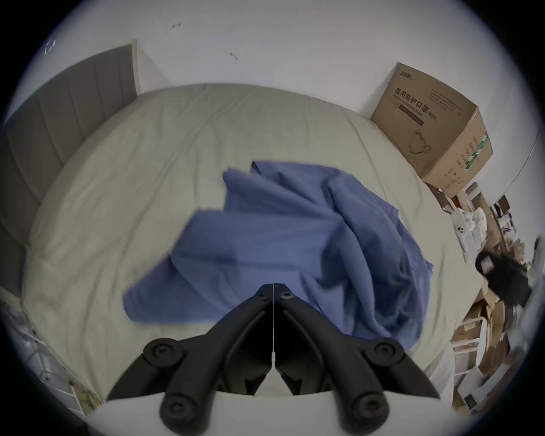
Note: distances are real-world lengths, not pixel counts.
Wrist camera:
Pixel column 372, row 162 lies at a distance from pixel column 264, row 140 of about 0.35 meters.
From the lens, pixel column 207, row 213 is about 0.21 meters away.
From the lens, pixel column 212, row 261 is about 0.19 meters away.
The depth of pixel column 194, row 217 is 0.21 meters.
